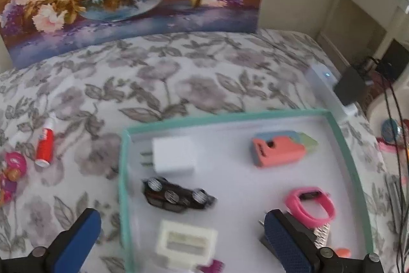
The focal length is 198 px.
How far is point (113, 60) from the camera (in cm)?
31.6
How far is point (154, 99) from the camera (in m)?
0.273
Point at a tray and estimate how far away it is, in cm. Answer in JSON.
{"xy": [123, 215], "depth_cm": 17.6}
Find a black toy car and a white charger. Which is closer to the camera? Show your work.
Black toy car: pixel (177, 197), depth ≈ 18.1 cm
White charger: pixel (175, 154), depth ≈ 20.4 cm
Comparison: 18.1 < 20.4
Closer to the camera: black toy car
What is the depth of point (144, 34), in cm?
34.9
